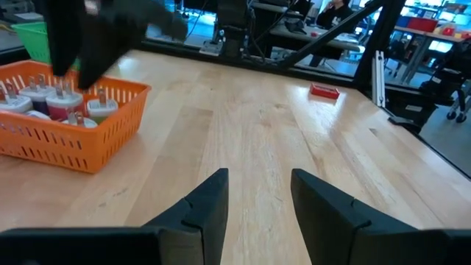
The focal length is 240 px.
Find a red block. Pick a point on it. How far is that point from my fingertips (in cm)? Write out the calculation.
Where the fingertips would meet: at (259, 177), depth ≈ 11.0 cm
Red block: at (326, 92), depth ≈ 53.4 cm
Ahead = object depth - fingertip depth = 53.4 - 11.0 = 42.4 cm
Right of the fingertips ≈ 18.9 cm
Down from the fingertips ≈ -11.5 cm
Straight-line distance = √(ahead² + right² + down²) = √(42.4² + 18.9² + (-11.5)²) = 47.8 cm
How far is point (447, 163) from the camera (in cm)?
36.7
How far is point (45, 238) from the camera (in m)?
0.036
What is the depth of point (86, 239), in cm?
3.6
